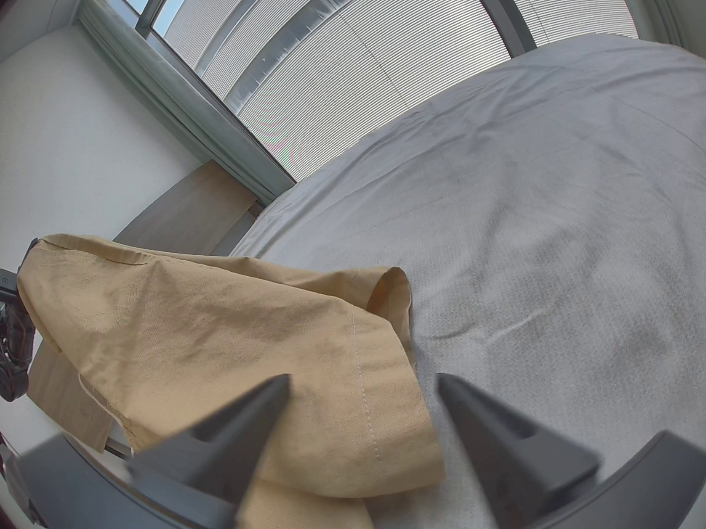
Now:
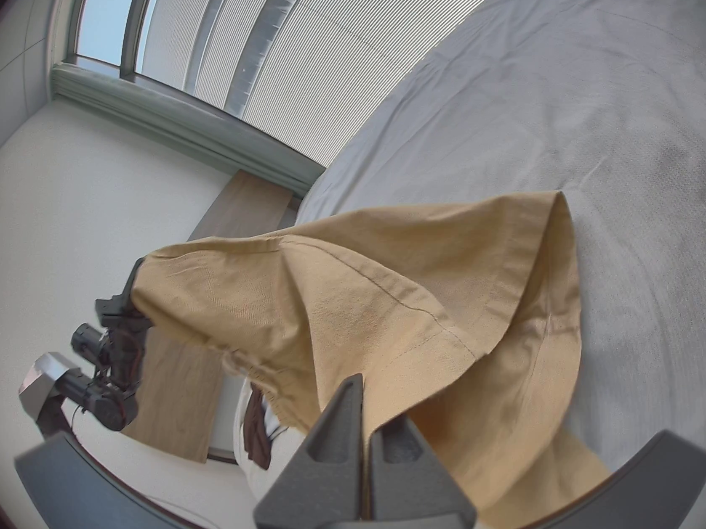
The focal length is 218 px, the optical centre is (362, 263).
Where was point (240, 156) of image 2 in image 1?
[216, 147]
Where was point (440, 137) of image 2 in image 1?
[381, 200]
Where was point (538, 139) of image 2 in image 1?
[469, 248]
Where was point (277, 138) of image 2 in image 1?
[258, 140]
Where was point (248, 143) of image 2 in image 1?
[227, 137]
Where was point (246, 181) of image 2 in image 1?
[213, 173]
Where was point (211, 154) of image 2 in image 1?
[190, 136]
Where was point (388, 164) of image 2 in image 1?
[331, 209]
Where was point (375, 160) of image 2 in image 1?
[326, 199]
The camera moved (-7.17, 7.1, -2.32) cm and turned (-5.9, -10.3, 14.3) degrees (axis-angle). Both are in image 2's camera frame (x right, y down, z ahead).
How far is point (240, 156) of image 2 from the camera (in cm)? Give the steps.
Match in image 1: (216, 147)
Lens distortion: too large to triangulate
Depth ≈ 111.3 cm
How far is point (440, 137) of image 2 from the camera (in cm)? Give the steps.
Match in image 1: (381, 200)
Lens distortion: too large to triangulate
Depth ≈ 30.5 cm
